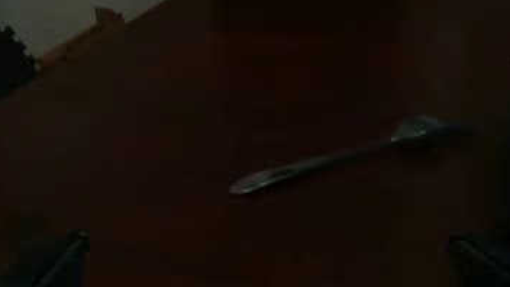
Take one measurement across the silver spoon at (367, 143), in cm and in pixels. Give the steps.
Actual span ≈ 14.0 cm
Edges: (233, 184), (445, 121)
Span in the image = √((445 − 233)² + (184 − 121)²) = 221 px
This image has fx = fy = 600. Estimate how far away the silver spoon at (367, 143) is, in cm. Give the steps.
Distance = focal length × actual span ÷ span in the image = 600 × 14.0 ÷ 221 = 38.0 cm
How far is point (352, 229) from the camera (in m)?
0.307
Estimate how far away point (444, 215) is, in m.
0.306
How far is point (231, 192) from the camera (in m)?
0.353
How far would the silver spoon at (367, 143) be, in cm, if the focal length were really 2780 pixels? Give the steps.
Distance = focal length × actual span ÷ span in the image = 2780 × 14.0 ÷ 221 = 176.1 cm
